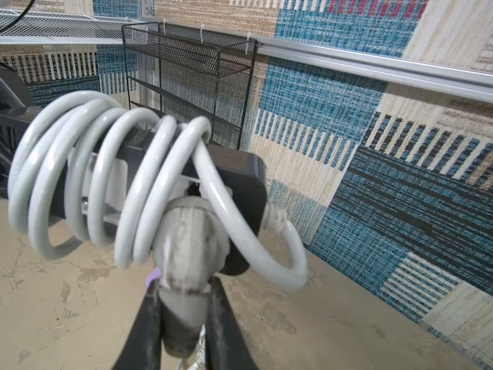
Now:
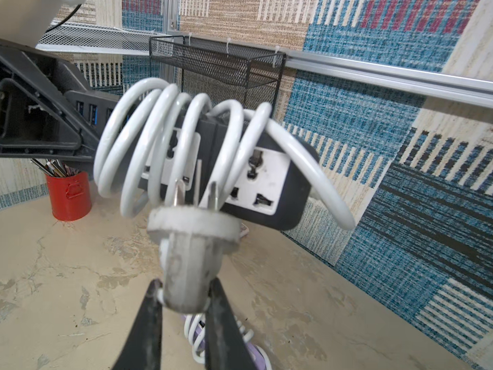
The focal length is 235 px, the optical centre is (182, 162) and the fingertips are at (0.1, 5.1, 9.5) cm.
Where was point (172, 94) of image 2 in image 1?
[88, 114]
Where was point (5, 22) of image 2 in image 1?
out of view
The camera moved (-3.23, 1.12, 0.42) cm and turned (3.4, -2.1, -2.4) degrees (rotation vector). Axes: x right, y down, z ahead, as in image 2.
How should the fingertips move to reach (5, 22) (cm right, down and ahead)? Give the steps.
Same point in image 1: out of view, so can't triangulate
Depth by eye: about 15.4 cm
Right of the camera: about -11.6 cm
Down from the camera: about -8.6 cm
From the fingertips = (right, down, depth) - fingertips = (-11.6, -8.6, 15.4) - (0.1, 5.1, 9.5) = (-11.7, -13.7, 5.9) cm
Between the fingers? no
